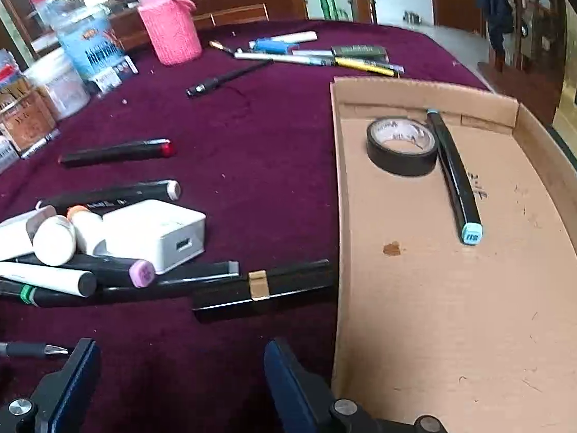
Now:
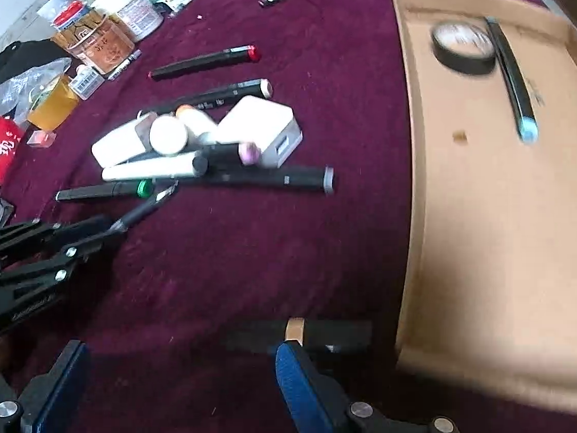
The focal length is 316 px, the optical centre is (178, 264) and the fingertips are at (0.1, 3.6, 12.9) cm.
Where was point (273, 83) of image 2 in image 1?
[183, 184]
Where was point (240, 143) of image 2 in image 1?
[132, 265]
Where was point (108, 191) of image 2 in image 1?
out of view
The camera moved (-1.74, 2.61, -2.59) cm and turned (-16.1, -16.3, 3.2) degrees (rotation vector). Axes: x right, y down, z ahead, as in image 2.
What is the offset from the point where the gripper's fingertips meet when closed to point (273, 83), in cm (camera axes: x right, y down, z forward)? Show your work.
Same point in image 1: (183, 184)
Lens distortion: too large to triangulate
Estimated depth: about 23.3 cm
Right of the camera: about 8.2 cm
Down from the camera: about -15.8 cm
From the fingertips = (right, down, depth) - fingertips = (8.2, -15.8, 23.3) - (0.1, 3.6, 12.9) = (8.1, -19.4, 10.4) cm
Would closing now pinch that exact spot? no
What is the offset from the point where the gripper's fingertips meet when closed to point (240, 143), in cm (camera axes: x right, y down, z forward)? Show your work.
Same point in image 1: (132, 265)
Lens distortion: too large to triangulate
Estimated depth: about 17.9 cm
Right of the camera: about 3.7 cm
Down from the camera: about -7.3 cm
From the fingertips = (right, down, depth) - fingertips = (3.7, -7.3, 17.9) - (0.1, 3.6, 12.9) = (3.6, -10.9, 5.0) cm
Would closing now pinch that exact spot? no
